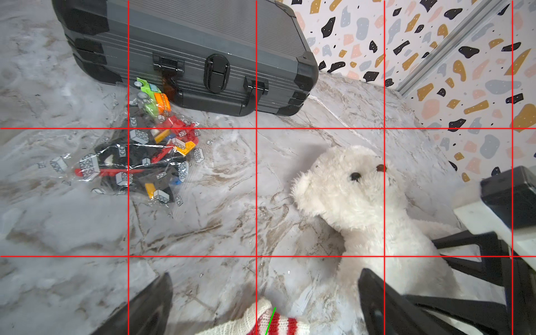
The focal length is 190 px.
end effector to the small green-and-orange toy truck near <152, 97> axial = 20.7 centimetres
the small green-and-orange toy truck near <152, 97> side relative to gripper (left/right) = left
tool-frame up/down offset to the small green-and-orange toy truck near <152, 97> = 6.3 centimetres up
